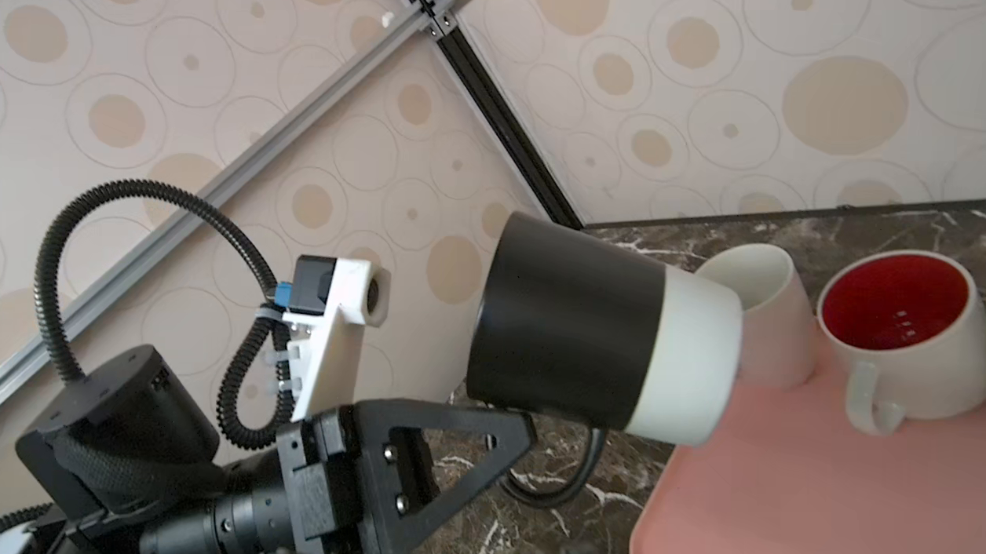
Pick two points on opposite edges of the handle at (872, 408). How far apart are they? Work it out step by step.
Real size ≈ 5.2 cm
Edges: (850, 373), (889, 434)
Size in the image = √((889 − 850)² + (434 − 373)²) = 72 px
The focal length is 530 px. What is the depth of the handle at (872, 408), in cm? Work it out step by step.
Depth = focal length × real size ÷ size in the image = 530 × 5.2 ÷ 72 = 38.3 cm
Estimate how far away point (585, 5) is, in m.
0.644
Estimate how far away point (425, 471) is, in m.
0.262
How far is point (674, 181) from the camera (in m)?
0.734
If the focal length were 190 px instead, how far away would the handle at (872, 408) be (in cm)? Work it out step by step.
Depth = focal length × real size ÷ size in the image = 190 × 5.2 ÷ 72 = 13.7 cm
